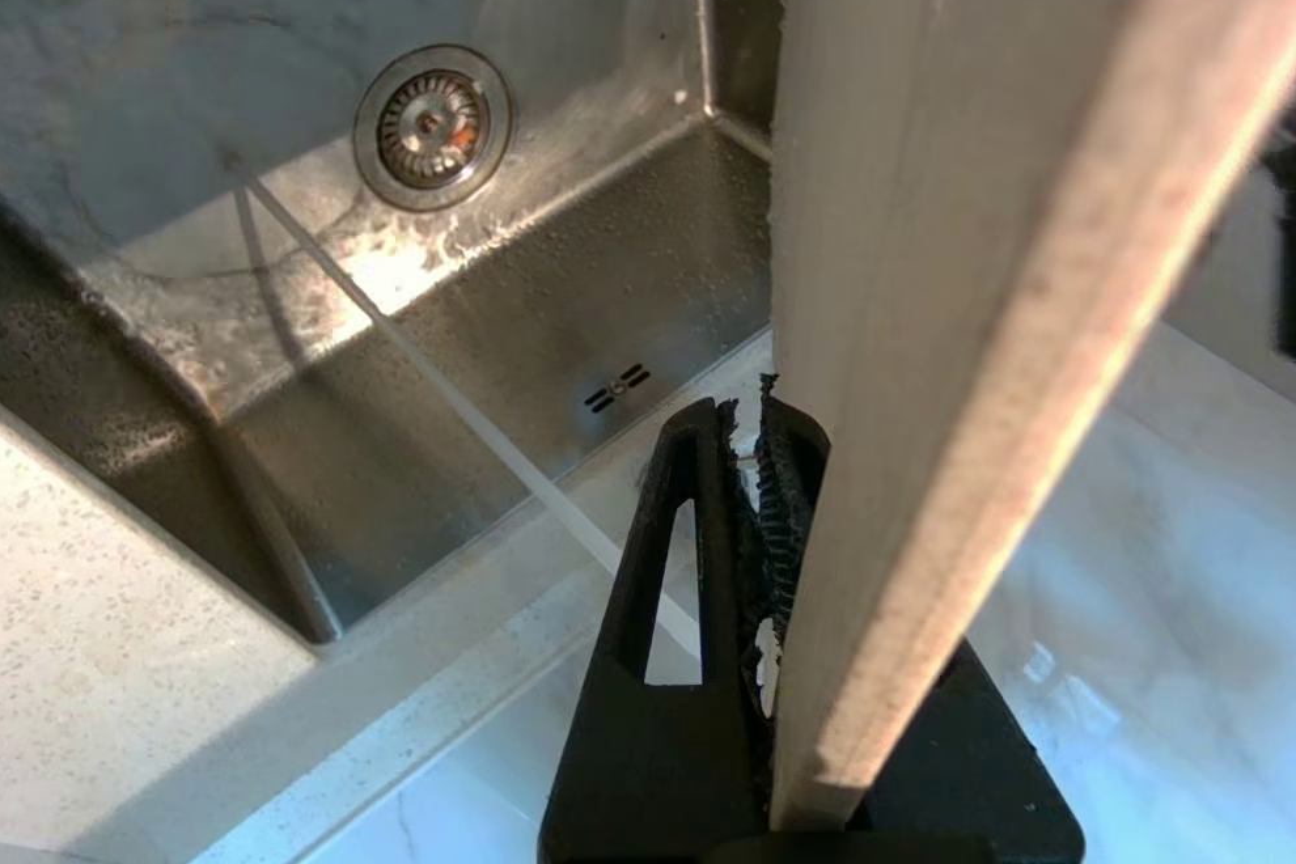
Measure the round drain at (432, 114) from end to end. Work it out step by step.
True span ≈ 10.7 cm
Edges: (432, 47), (432, 208)
Apparent span = 208 − 47 = 161 px
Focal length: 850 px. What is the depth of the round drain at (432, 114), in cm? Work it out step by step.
Depth = focal length × true span ÷ apparent span = 850 × 10.7 ÷ 161 = 56.5 cm
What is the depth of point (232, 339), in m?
0.559
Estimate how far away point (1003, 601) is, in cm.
58.4
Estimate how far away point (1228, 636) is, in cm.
55.8
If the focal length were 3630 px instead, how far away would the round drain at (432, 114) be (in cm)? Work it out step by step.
Depth = focal length × true span ÷ apparent span = 3630 × 10.7 ÷ 161 = 241.2 cm
